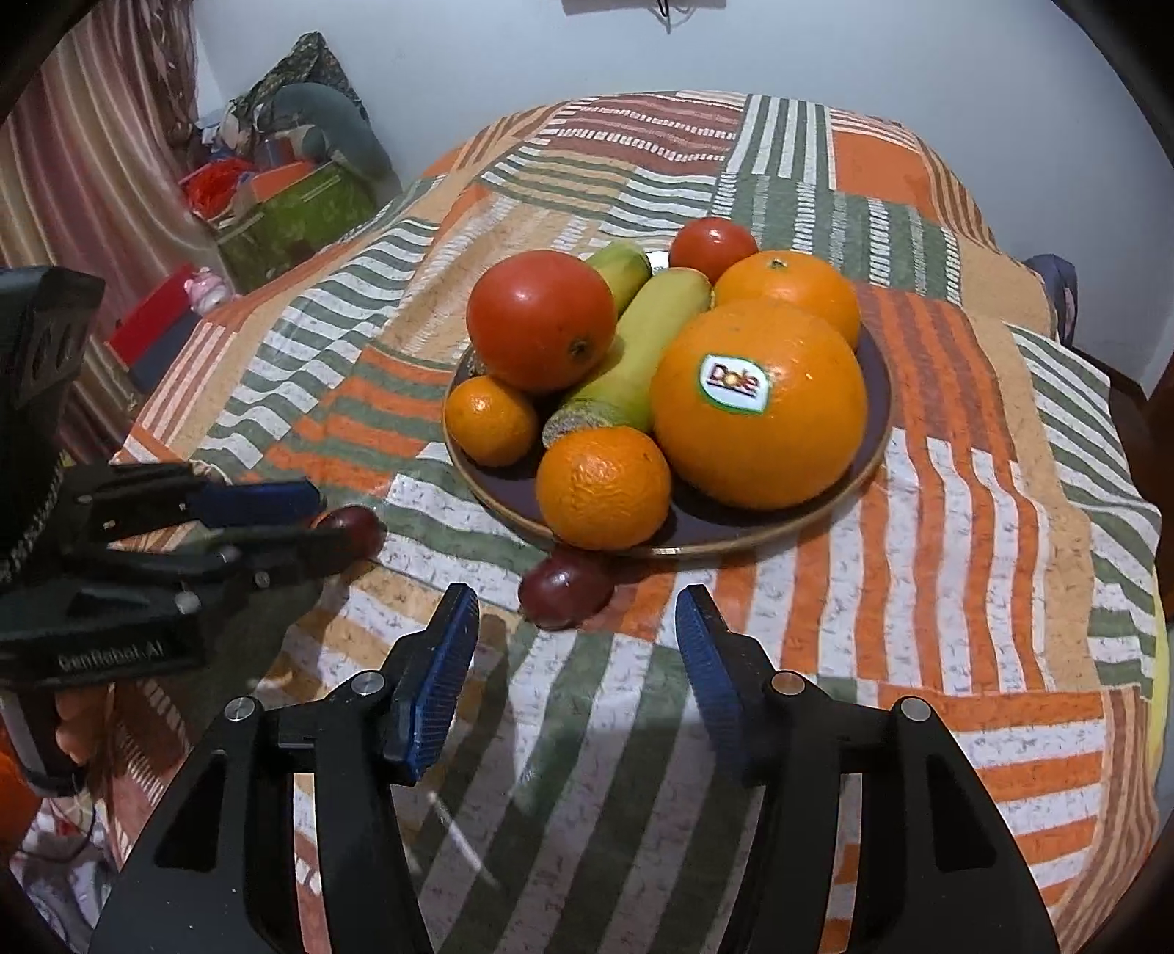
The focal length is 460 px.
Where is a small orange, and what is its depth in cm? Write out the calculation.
Location: (605, 481)
Opposite edges: (536, 488), (670, 488)
Size in pixels = 670 - 536 = 134 px
Actual size ≈ 3.6 cm
Distance = focal length * actual size / size in pixels = 460 * 3.6 / 134 = 12.4 cm
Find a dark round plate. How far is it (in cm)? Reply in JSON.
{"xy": [698, 528], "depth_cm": 12.9}
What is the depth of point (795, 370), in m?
0.10
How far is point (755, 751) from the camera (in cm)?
6.1
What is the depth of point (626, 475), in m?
0.11
